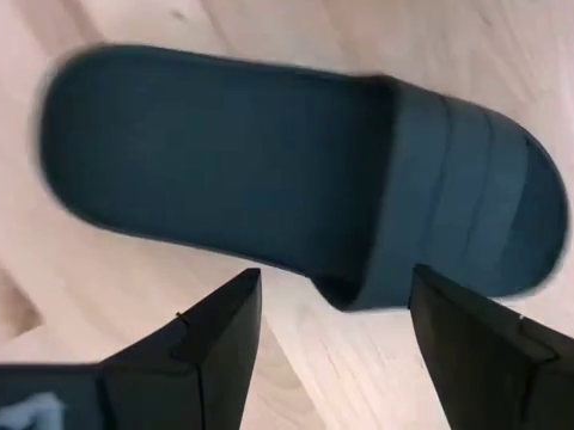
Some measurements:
[INFO] further back: point (400, 296) or point (333, 397): Point (333, 397)
[INFO] camera-nearest of point (453, 55) and point (250, 326): Point (250, 326)
[INFO] distance camera to point (67, 24): 18.2 centimetres
[INFO] point (23, 323) z distance from camera: 21.4 centimetres
